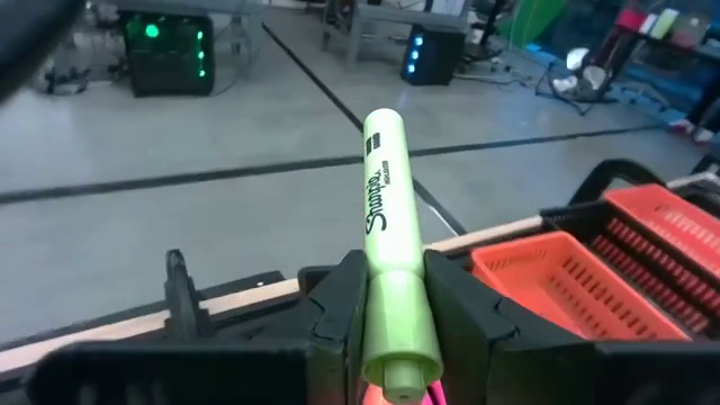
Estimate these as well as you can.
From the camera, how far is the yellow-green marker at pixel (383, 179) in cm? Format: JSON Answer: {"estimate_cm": 12}
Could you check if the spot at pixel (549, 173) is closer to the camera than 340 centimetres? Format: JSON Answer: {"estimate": true}
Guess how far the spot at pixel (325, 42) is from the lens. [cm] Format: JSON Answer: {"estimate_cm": 382}
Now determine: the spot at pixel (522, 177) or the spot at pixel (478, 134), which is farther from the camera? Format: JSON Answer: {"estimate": "spot at pixel (478, 134)"}
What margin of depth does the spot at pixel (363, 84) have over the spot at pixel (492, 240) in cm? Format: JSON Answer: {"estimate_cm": 278}
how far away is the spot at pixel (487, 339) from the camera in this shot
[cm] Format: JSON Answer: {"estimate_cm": 6}
